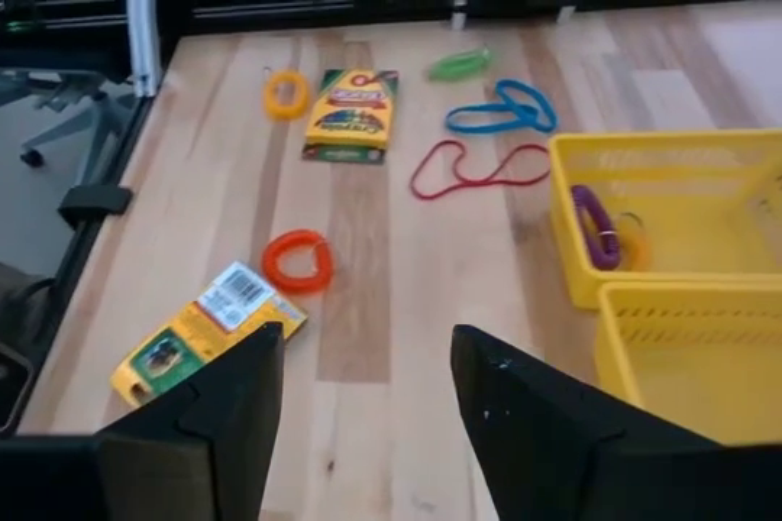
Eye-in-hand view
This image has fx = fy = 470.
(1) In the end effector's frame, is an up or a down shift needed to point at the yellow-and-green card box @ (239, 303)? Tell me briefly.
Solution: It's down.
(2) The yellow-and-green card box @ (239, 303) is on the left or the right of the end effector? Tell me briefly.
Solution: It's left for the yellow-and-green card box.
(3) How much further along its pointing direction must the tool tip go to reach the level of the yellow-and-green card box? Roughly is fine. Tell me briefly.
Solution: It's 19 cm.
